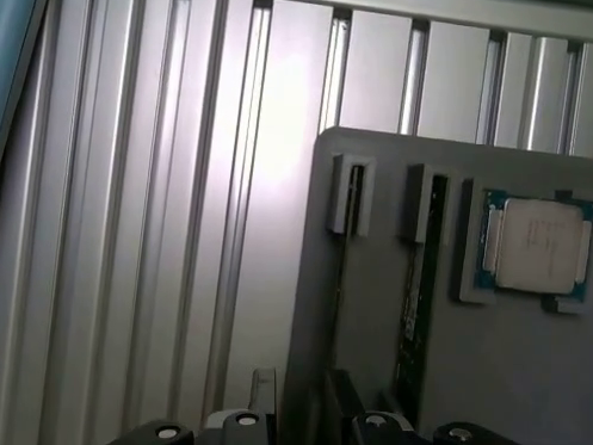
The ram at (418, 298) and the spot at (122, 11) are 19.4 centimeters apart.
The distance from the camera to the processor at (538, 245) comes out to 22.2 centimeters.
The distance from the camera to the ram at (418, 298) is 21.8 centimeters.
The spot at (129, 311) is at a depth of 22.4 centimeters.
The direct distance between the processor at (538, 245) and the grey holder at (529, 379) works out to 6.9 centimeters.
The spot at (129, 311) and the spot at (175, 249) are 3.8 centimeters apart.
